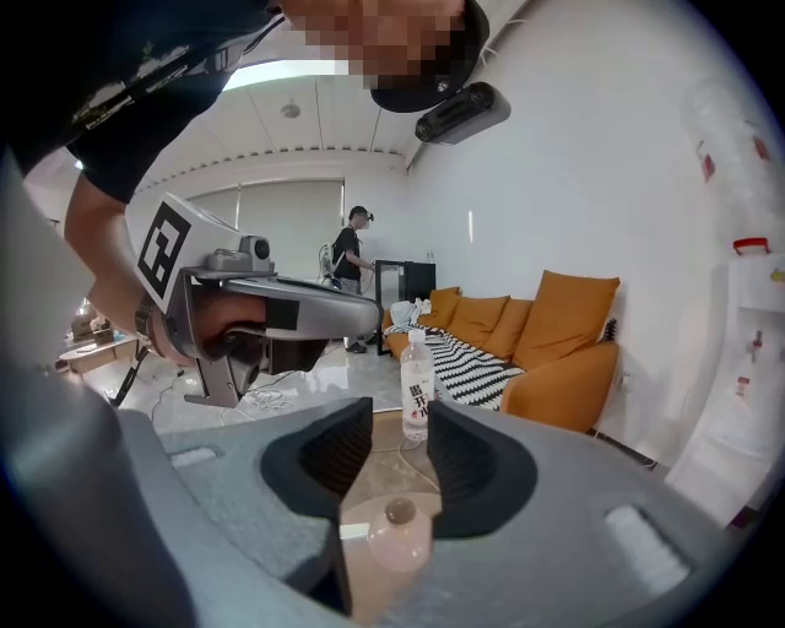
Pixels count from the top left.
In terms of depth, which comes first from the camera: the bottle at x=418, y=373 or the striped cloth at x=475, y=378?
bottle
